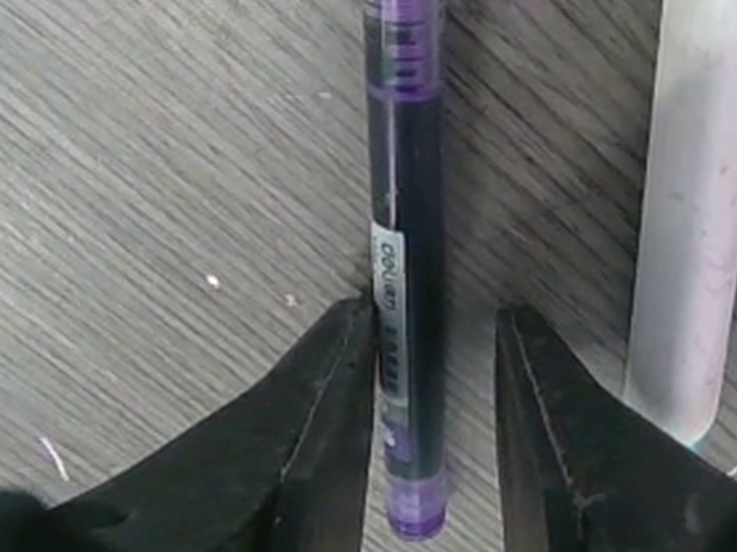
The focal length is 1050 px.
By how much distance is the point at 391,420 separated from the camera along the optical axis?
15.4cm

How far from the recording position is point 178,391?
0.168 metres

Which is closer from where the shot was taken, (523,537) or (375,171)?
(523,537)

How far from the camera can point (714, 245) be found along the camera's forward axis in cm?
12.5

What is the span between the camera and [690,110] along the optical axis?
118mm

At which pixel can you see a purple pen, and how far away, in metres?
(401, 83), 0.121 metres

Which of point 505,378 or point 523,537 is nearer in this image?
point 523,537

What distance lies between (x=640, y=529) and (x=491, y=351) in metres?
0.083

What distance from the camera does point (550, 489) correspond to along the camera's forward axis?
8.2cm

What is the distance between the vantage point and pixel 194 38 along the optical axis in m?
0.132

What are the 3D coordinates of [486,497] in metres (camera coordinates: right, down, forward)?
(0.019, 0.036, 0.171)

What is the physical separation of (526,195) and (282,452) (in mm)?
59

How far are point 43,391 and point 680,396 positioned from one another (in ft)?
0.328

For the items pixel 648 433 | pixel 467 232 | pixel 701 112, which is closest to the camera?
pixel 648 433

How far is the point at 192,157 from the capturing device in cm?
14.3

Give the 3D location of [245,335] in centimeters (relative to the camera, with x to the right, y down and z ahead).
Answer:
(-1.8, 0.9, 15.9)

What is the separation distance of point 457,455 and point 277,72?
2.70 inches

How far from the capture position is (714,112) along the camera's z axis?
116 millimetres
